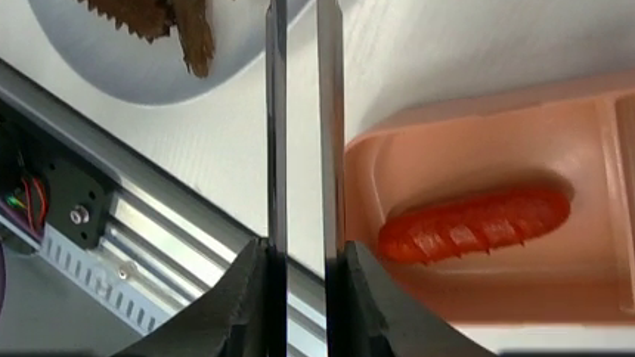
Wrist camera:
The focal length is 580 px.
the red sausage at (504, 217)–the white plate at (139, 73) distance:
21.1 centimeters.
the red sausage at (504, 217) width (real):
2.5 centimeters.
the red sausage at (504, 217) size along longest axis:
9.3 centimeters.
